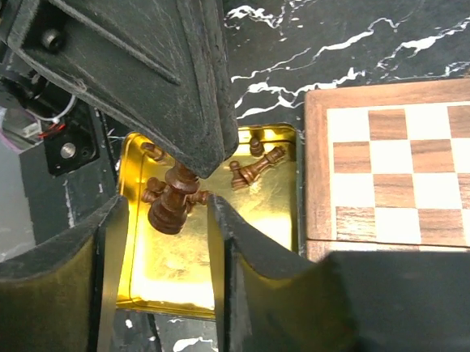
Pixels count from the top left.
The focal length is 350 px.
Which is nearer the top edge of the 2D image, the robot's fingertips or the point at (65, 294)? The robot's fingertips are closer to the top edge than the point at (65, 294).
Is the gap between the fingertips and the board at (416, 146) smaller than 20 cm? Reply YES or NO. NO
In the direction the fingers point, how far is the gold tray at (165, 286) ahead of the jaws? Only counting the approach direction, the gold tray at (165, 286) is forward of the fingertip plane by 4.5 cm.
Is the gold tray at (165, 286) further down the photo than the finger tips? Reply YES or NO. YES.
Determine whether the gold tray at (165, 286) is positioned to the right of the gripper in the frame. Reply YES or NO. NO
